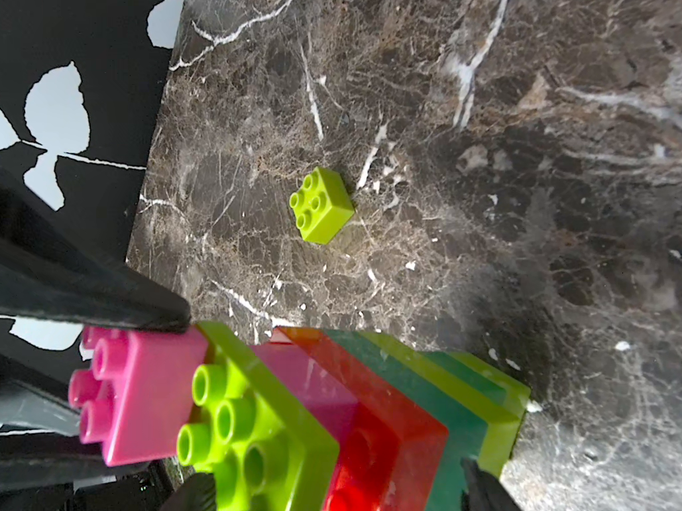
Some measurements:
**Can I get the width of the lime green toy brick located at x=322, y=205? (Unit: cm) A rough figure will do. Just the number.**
4

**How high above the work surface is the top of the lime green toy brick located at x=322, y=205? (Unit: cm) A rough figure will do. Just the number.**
2

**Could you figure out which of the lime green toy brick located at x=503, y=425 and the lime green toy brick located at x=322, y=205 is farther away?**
lime green toy brick located at x=322, y=205

